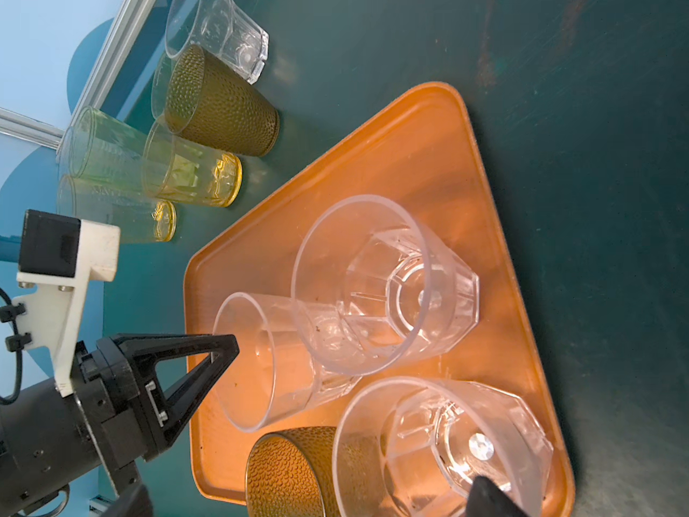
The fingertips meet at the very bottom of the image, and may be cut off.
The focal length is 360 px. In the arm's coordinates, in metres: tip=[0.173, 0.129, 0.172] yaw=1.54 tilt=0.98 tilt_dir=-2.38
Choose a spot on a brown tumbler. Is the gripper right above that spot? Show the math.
Brown tumbler: pixel (289, 500)
Going straight down, the gripper lands at: (508, 420)
Offset right in the image ≈ -0.108 m
Offset up in the image ≈ -0.048 m
Image right, in the arm's axes = (cos(yaw), sin(yaw)) = (cos(1.54), sin(1.54)) = (0.031, 1.000)
Image up, in the arm's axes = (-sin(yaw), cos(yaw)) = (-1.000, 0.031)
Move = offset right · image right + offset up · image up = -0.108 · (0.031, 1.000) + (-0.048) · (-1.000, 0.031) = (0.045, -0.109) m
Goal = tip + move = (0.173, 0.129) + (0.045, -0.109) = (0.218, 0.020) m
Length of the move = √(0.045² + (-0.109)²) = 0.118 m
Lined up (within 0.02 m)? 0.118 ≥ 0.02, so no
